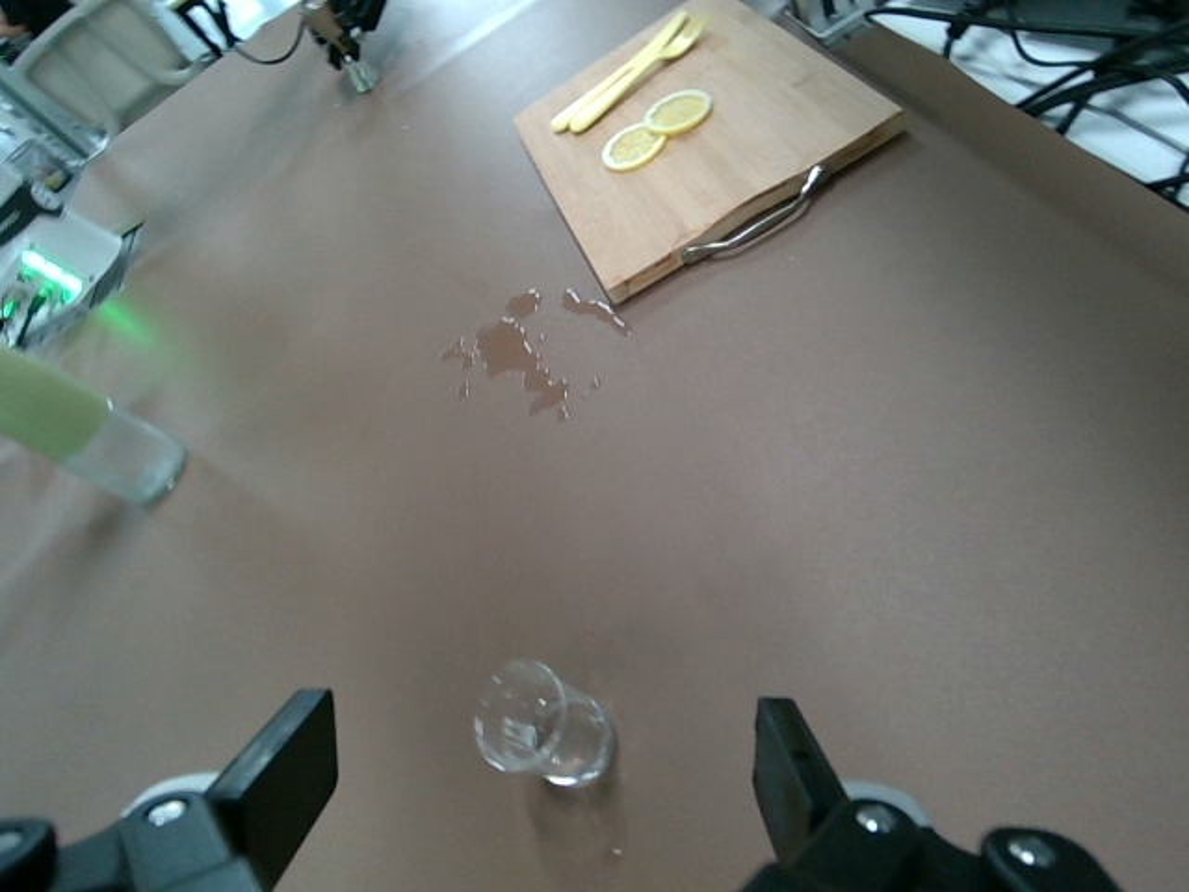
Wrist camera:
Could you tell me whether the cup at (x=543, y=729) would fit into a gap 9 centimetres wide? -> yes
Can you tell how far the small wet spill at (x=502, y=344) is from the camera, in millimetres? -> 575
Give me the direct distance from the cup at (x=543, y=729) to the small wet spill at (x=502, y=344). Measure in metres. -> 0.310
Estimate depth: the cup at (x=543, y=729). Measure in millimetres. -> 371
